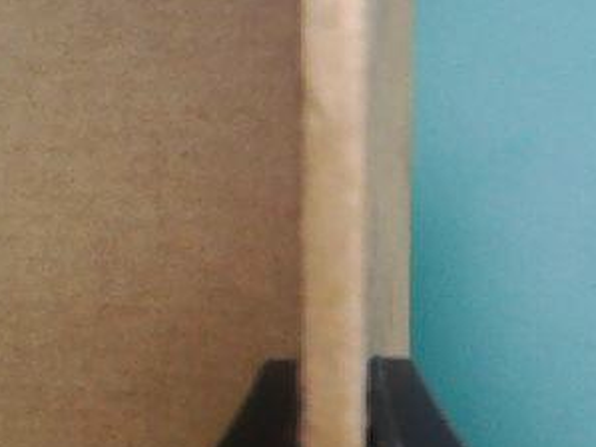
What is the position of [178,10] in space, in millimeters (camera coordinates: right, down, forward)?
(-20, -36, 166)

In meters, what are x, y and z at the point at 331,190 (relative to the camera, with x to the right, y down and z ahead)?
(0.003, -0.003, 0.077)

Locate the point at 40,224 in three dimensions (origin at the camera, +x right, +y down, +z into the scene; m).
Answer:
(-0.046, 0.000, 0.178)

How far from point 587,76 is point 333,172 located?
30.5cm

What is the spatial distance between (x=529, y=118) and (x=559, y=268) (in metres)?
0.056

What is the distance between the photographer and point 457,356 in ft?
1.162

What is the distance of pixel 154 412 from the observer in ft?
0.597

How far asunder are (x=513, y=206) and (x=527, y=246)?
1.5cm

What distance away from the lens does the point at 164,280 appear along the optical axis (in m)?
0.176

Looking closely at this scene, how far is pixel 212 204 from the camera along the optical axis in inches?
6.78

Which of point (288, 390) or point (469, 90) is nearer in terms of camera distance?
point (288, 390)

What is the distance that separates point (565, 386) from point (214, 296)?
205 millimetres

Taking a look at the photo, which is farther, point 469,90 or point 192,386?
point 469,90

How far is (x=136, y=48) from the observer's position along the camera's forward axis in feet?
0.552

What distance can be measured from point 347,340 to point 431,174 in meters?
0.289

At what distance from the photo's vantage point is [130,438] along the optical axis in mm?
184

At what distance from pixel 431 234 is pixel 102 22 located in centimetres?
21.5

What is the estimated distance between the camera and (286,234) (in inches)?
6.77

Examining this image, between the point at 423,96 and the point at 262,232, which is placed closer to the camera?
the point at 262,232

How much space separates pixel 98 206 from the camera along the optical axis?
0.175 metres

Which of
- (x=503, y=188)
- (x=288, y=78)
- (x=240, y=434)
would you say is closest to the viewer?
(x=240, y=434)

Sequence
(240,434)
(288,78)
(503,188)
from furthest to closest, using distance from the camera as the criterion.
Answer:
(503,188)
(288,78)
(240,434)

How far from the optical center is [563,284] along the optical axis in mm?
350
